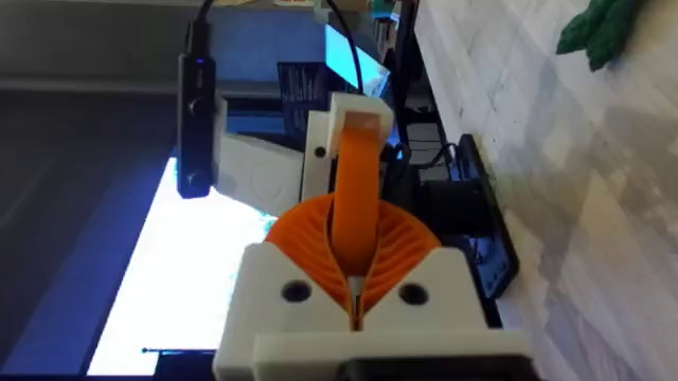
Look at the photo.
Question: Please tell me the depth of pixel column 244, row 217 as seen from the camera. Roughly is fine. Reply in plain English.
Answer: It's roughly 2.4m from the lens.

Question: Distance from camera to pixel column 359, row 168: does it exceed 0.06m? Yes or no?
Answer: Yes.

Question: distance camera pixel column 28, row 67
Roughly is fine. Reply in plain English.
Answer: It's 2.8m away.

